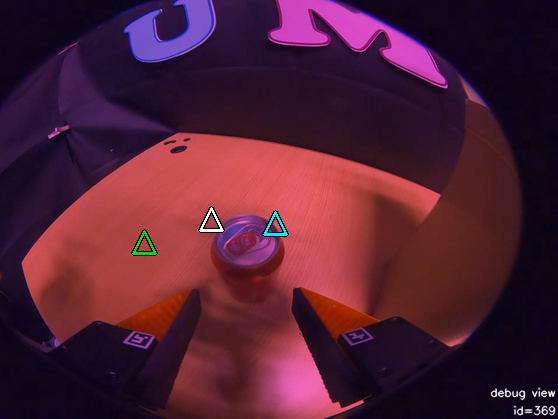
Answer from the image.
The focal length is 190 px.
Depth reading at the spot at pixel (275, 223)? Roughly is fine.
It's about 295 mm away.
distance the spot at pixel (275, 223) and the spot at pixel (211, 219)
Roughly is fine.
It comes to 106 mm.
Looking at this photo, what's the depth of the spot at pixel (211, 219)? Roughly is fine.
The spot at pixel (211, 219) sits about 293 mm away.
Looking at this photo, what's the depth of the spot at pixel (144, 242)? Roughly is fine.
It's roughly 241 mm from the lens.
